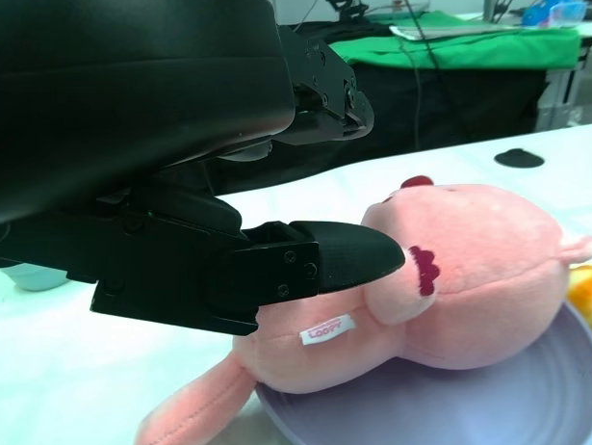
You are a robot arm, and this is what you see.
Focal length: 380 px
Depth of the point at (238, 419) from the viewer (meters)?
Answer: 0.227 m.
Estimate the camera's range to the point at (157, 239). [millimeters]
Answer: 91 mm.
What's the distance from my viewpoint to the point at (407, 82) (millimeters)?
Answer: 781 mm.
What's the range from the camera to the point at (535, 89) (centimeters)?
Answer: 82.2 cm.
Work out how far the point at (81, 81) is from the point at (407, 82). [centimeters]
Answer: 81.5 cm.
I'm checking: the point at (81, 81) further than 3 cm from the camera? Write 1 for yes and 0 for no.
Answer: 1
